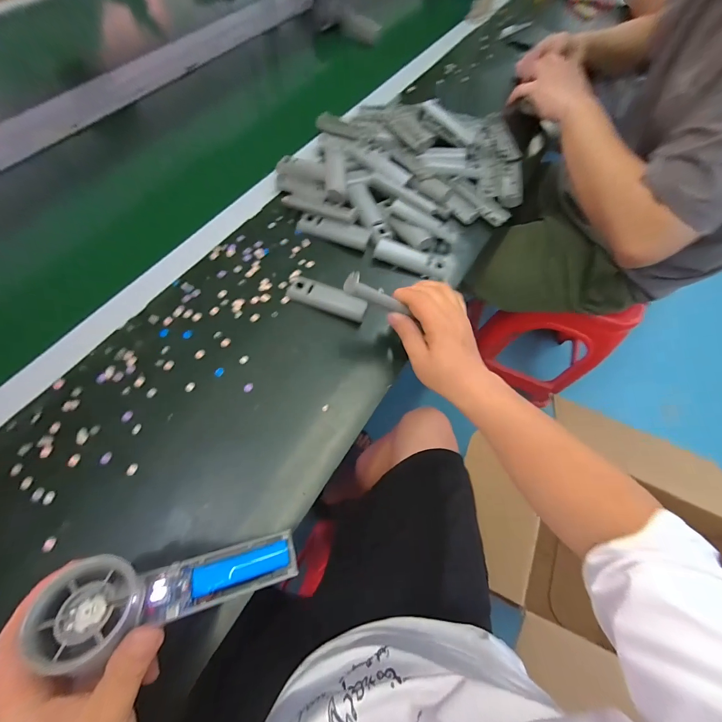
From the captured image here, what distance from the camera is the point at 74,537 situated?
0.987 feet

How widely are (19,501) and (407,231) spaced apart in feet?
1.723

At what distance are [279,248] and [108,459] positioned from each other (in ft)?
1.051

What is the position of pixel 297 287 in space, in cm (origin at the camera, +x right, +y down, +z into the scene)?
(-8.1, -9.4, 42.0)

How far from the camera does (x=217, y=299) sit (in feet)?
1.367

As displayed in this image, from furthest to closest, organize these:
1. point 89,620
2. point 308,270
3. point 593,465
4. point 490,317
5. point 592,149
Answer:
point 490,317 → point 592,149 → point 308,270 → point 593,465 → point 89,620

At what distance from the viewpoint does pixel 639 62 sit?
29.43 inches

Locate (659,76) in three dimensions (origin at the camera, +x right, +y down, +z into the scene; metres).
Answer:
(0.580, -0.552, 0.636)

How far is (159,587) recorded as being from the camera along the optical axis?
0.224 metres

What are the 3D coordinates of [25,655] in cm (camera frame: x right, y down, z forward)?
(-19.2, 16.8, 18.7)

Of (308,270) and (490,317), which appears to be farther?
(490,317)

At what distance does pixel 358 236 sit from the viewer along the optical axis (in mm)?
460

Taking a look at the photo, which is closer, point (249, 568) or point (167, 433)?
point (249, 568)

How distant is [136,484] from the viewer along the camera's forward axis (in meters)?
0.321

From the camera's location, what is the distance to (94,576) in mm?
216

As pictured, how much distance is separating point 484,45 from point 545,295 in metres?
0.628

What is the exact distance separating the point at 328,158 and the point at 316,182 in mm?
49

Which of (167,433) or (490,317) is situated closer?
(167,433)

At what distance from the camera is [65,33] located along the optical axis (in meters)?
0.944

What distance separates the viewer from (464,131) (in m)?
0.572

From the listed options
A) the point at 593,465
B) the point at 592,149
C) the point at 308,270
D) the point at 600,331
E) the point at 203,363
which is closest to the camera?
the point at 593,465

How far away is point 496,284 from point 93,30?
56.07 inches

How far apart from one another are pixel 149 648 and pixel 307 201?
51.8 cm
